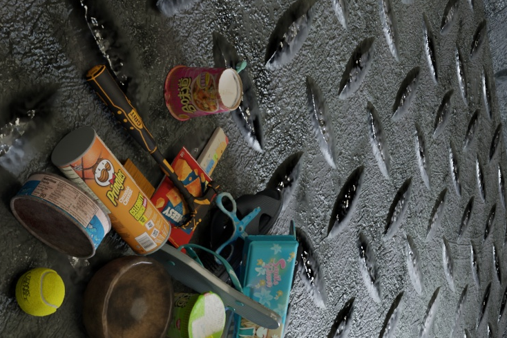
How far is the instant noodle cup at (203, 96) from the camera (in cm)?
108.9
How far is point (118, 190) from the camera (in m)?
0.917
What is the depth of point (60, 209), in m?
0.822
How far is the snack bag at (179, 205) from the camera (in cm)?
110.7
